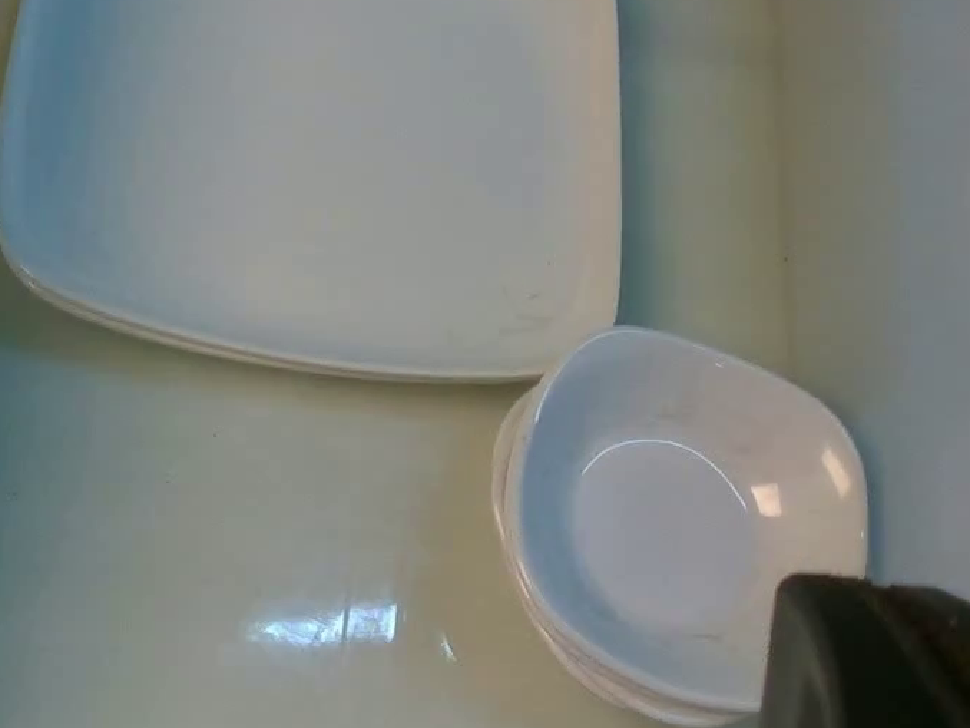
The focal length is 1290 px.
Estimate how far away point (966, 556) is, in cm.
40.7
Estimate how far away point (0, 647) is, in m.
0.410
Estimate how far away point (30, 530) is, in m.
0.429
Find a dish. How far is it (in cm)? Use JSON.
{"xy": [310, 133], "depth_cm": 50.9}
